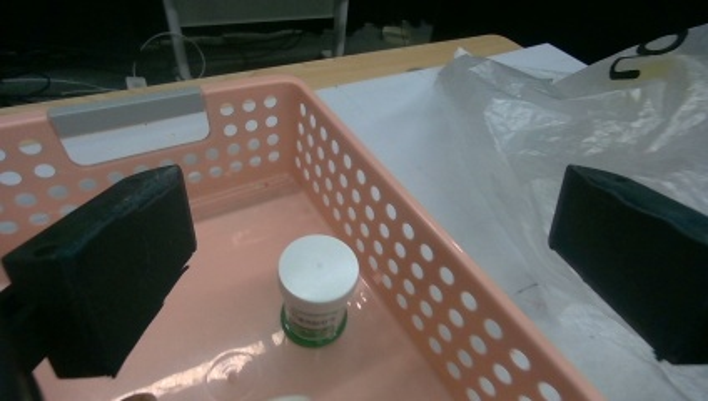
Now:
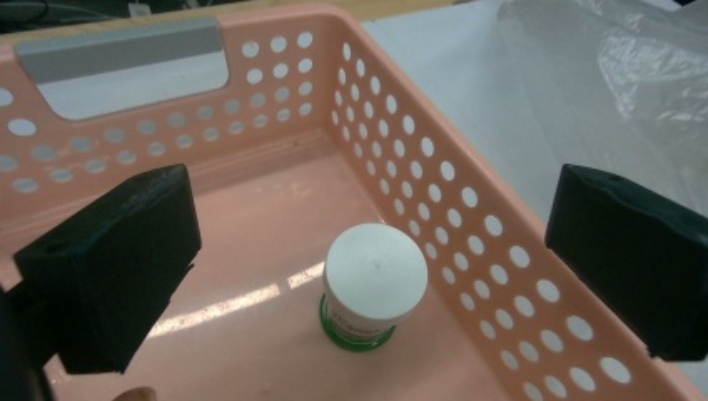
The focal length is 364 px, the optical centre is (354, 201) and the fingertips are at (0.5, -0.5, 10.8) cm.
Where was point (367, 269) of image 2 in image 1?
[311, 267]
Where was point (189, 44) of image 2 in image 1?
[178, 106]
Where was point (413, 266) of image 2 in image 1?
[347, 264]
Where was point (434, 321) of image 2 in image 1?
[381, 323]
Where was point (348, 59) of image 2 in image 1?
[304, 115]
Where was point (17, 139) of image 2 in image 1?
[39, 180]
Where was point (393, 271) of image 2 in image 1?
[331, 267]
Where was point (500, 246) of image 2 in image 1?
[414, 247]
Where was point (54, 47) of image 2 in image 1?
[77, 111]
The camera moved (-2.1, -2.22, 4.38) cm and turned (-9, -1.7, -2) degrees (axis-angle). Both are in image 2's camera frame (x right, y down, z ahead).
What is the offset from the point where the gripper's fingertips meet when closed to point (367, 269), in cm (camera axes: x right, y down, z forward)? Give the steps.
Same point in image 1: (311, 267)
Lens distortion: small
Without the rotation = (311, 267) rotated by (9, 1.7, 2) degrees = (321, 208)
Shift in y = 208 - 269 = -61 px
Pixels from centre = 208 - 201 = 7 px
Depth = (focal length × move down - pixels from centre × move ahead) / shift = (364 × (-2.22) - 7 × 4.38) / (-61) = (-808.08 - 30.66) / (-61) = -838.74 / (-61) = 13.7 cm
Right of the camera = (x - centre x) × depth / focal length = (367 - 354) × 13.7 / 364 = 0.5 cm
Down from the camera = (y - centre y) × depth / focal length = (269 - 201) × 13.7 / 364 = 2.6 cm
Offset = (right, down, depth) - fingertips = (0.5, 2.6, 13.7) - (0.5, -0.5, 10.8) = (0.0, 3.1, 2.9) cm
Between the fingers? no
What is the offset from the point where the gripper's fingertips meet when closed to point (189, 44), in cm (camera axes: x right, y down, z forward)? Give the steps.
Same point in image 1: (178, 106)
Lens distortion: small
Without the rotation = (178, 106) rotated by (9, 1.7, 2) degrees = (186, 37)
Shift in y = 37 - 44 = -7 px, too small to triangulate
Depth ≈ 16.7 cm
Right of the camera = (x - centre x) × depth / focal length = (189 - 354) × 16.7 / 364 = -7.6 cm
Down from the camera = (y - centre y) × depth / focal length = (44 - 201) × 16.7 / 364 = -7.2 cm
Offset = (right, down, depth) - fingertips = (-7.6, -7.2, 16.7) - (0.5, -0.5, 10.8) = (-8.1, -6.7, 5.9) cm
Between the fingers? no
